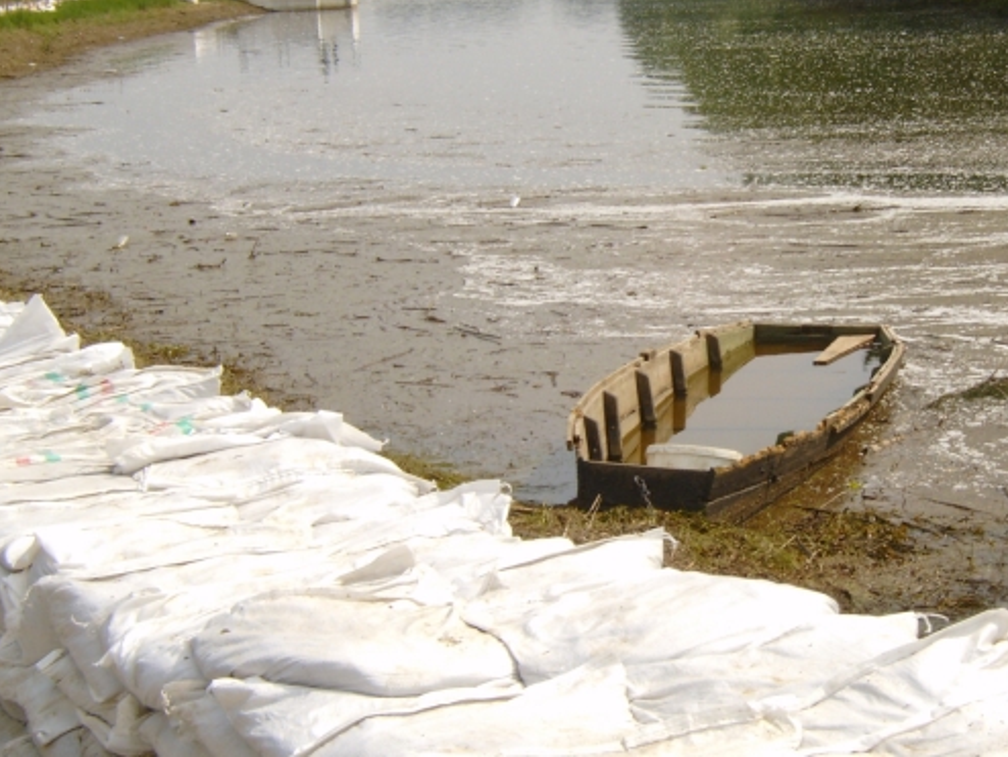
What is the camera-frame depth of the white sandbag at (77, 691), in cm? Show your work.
Edge pixels: (35, 662), (114, 722)
Actual span parallel to the image plane ≈ 27.8 cm
Span in the image = √((114 - 35)² + (722 - 662)²) = 99 px
Focal length ≈ 1450 px
Depth = focal length × actual span / span in the image = 1450 × 27.8 / 99 = 407.2 cm
